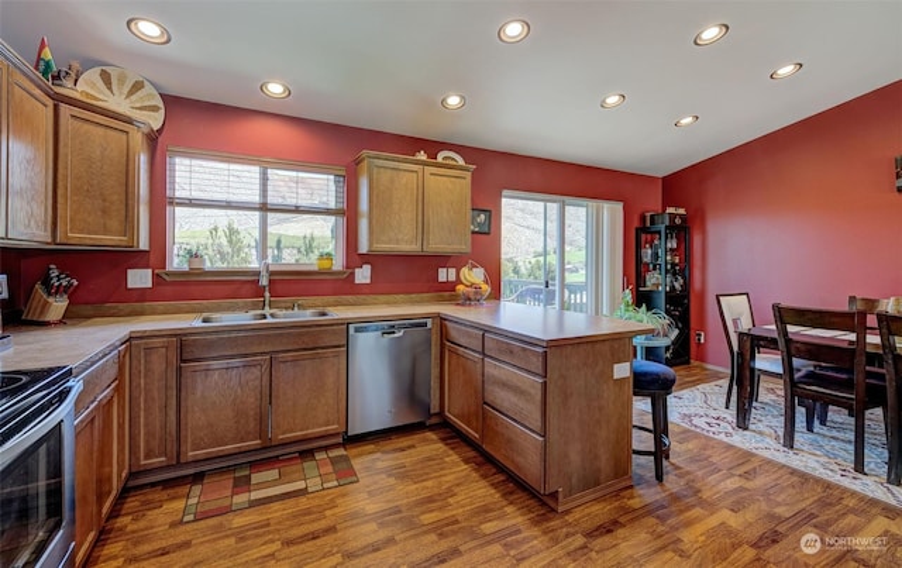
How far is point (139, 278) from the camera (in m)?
2.69
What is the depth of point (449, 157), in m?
3.64
